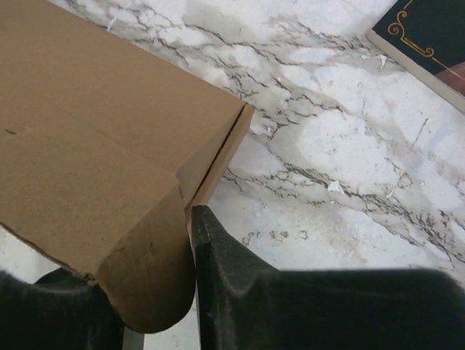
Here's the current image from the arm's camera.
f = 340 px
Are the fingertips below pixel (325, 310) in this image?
no

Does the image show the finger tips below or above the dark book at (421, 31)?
below

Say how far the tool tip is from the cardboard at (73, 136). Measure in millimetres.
56

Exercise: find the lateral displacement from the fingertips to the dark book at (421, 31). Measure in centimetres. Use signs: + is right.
15.7

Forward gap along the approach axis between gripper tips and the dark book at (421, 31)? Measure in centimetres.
12.0

